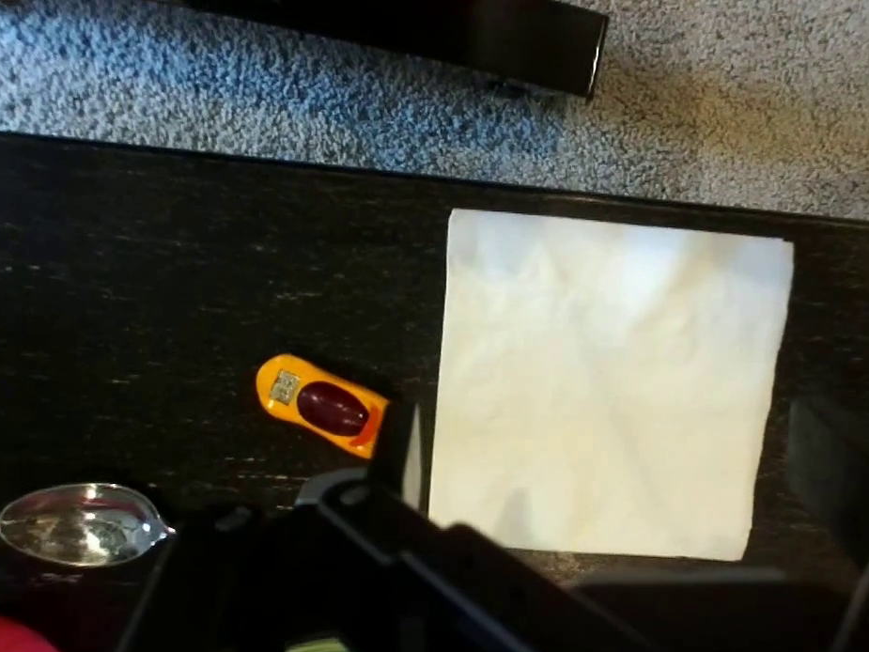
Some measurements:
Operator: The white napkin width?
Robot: Best guess: 164 mm.
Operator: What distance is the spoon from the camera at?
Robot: 331 mm or so.
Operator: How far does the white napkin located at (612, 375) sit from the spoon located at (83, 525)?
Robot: My estimate is 266 mm.
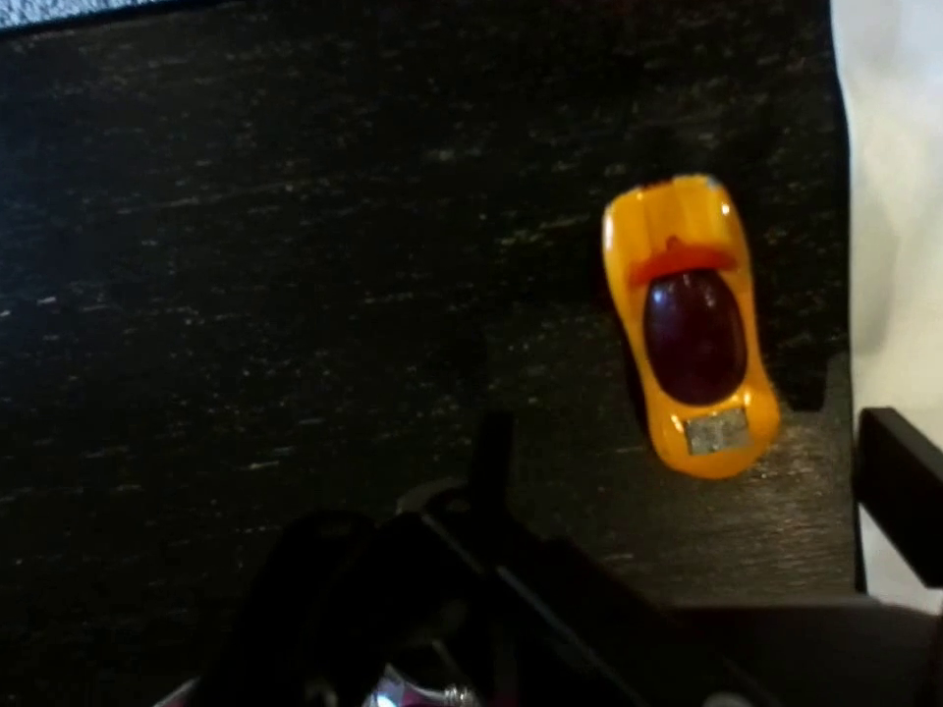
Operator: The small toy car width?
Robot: Best guess: 28 mm.
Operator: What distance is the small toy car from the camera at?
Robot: 156 mm or so.
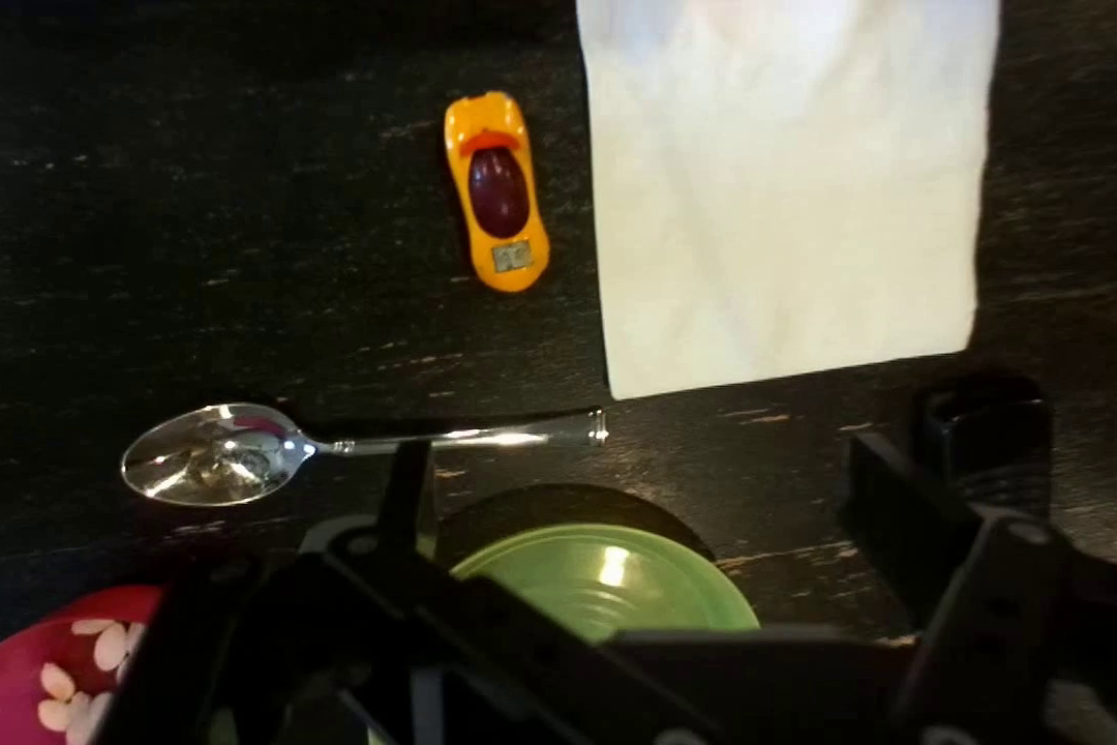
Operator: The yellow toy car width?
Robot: Best guess: 28 mm.
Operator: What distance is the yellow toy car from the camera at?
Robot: 284 mm or so.
